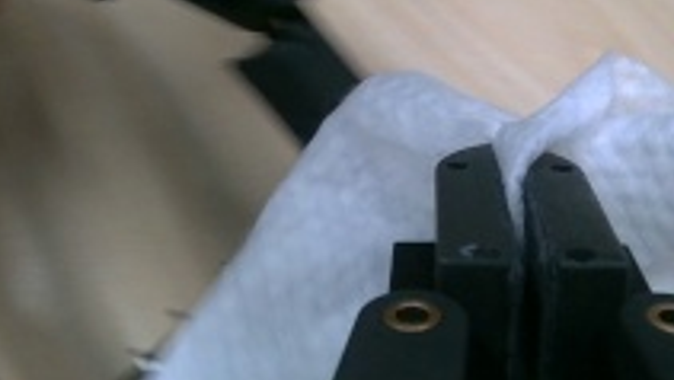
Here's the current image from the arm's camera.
The camera is separated from the surface at column 110, row 269 by 153 mm.
Weighing the surface at column 388, row 154 against the surface at column 263, row 167 for camera distance, the nearer is the surface at column 388, row 154.
The real-world distance between the surface at column 263, row 167 and the surface at column 71, row 65 is approximately 59 mm.
The range from the camera to the surface at column 71, row 65 is 183 mm.
distance from the surface at column 215, row 119 to the surface at column 110, row 269 is roughly 42 mm
From the viewpoint of this photo, the surface at column 650, row 154 is 89 mm away.
The range from the camera to the surface at column 218, row 362 is 85 mm.
Seen from the camera, the surface at column 215, row 119 lies at a depth of 172 mm.
